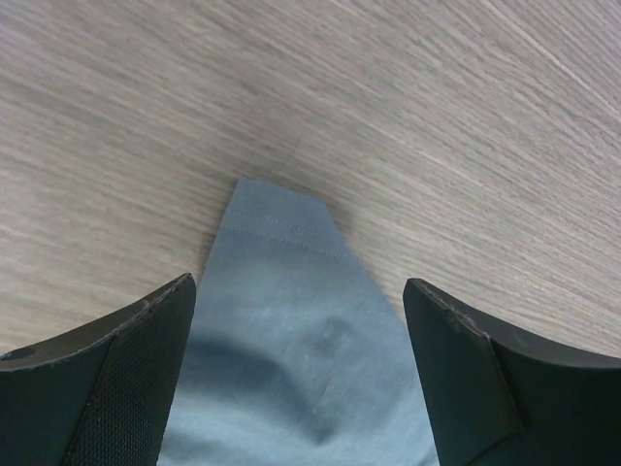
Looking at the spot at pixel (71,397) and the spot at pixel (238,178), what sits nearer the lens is the spot at pixel (71,397).
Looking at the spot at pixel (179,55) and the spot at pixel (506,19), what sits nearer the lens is the spot at pixel (179,55).
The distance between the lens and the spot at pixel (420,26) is 16.5cm.
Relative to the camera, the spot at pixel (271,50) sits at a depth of 15.3cm.
